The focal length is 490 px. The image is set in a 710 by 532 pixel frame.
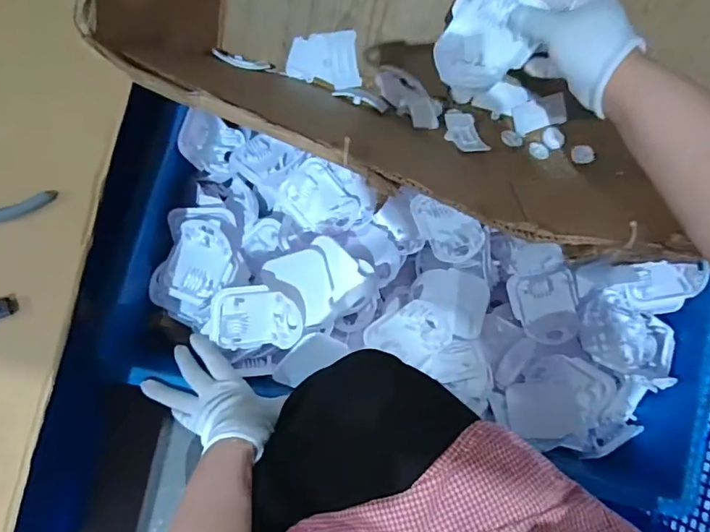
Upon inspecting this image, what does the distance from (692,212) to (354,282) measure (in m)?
0.36

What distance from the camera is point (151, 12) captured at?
0.43 m

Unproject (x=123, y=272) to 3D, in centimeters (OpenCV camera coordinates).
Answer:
(-27.9, 0.8, 58.3)

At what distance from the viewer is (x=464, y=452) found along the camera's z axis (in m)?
0.39

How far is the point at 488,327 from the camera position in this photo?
27.50 inches

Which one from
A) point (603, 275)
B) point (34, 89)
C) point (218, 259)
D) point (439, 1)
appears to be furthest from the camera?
point (603, 275)

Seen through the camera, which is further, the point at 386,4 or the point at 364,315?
the point at 364,315

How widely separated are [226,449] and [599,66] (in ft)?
1.54

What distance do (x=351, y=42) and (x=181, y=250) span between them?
342 millimetres

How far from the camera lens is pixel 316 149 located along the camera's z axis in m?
0.40

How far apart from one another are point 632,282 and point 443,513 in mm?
507

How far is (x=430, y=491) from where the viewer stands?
1.242 feet

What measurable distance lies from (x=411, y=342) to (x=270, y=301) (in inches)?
7.66

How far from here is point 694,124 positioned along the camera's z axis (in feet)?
1.12

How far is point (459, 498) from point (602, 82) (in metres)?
0.34

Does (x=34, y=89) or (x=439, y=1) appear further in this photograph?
(x=439, y=1)

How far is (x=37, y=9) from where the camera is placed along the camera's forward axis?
1.366 feet

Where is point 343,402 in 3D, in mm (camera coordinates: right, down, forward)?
(-11, 125, 446)

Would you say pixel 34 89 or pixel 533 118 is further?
pixel 533 118

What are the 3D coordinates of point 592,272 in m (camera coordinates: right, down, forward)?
(0.345, 0.010, 0.710)

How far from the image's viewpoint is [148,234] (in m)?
0.61

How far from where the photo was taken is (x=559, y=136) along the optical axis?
0.60m

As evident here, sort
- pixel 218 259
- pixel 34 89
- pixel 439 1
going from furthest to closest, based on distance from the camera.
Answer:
pixel 218 259, pixel 439 1, pixel 34 89
